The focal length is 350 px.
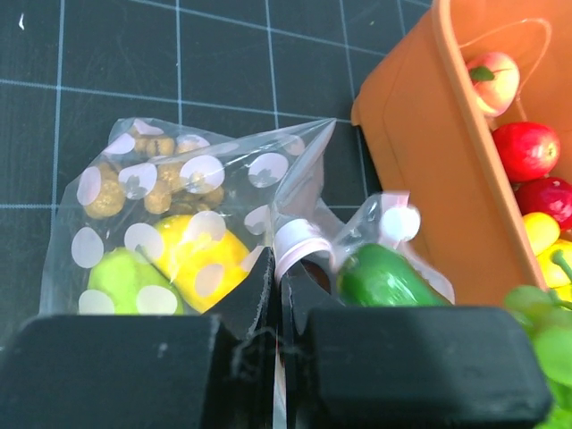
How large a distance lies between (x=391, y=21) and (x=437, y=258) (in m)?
0.357

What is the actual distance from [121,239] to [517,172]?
0.453 metres

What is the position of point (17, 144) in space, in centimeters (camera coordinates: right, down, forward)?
(-22.2, -5.9, 28.5)

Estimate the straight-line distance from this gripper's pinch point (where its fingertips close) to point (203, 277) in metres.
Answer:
0.151

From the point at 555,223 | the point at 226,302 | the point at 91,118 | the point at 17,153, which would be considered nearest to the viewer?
the point at 226,302

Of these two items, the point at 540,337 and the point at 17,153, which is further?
the point at 17,153

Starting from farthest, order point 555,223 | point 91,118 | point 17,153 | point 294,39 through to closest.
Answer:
point 294,39
point 555,223
point 91,118
point 17,153

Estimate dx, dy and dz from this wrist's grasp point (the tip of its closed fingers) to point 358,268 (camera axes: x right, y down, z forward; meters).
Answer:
(0.030, 0.001, -0.020)

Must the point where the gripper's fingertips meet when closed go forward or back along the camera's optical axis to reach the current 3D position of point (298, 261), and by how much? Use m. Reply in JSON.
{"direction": "back", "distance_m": 0.020}

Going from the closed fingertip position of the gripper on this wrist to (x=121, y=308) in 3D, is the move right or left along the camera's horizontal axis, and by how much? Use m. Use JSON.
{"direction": "left", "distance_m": 0.123}

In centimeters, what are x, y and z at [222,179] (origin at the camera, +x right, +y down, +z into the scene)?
(-5.9, -3.4, 32.2)

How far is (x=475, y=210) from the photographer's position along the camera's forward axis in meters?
0.290

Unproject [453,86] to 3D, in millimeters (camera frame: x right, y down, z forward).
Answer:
(132, -103, 276)

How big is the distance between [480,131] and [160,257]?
26.9cm

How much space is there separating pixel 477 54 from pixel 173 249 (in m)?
0.450

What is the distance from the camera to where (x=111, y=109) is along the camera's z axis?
32.1 centimetres

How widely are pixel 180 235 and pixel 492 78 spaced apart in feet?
1.306

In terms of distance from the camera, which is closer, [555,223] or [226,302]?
[226,302]

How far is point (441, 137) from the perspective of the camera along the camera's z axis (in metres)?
0.302

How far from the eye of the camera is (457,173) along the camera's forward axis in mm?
297

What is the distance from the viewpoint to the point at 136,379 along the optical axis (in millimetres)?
31

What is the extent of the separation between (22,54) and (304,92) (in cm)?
27.3

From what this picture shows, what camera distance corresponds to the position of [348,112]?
43.3cm

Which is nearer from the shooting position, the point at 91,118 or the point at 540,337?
the point at 540,337

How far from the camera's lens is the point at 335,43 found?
448mm

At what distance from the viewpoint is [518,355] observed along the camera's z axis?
3.2cm

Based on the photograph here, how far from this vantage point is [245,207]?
31.2 centimetres
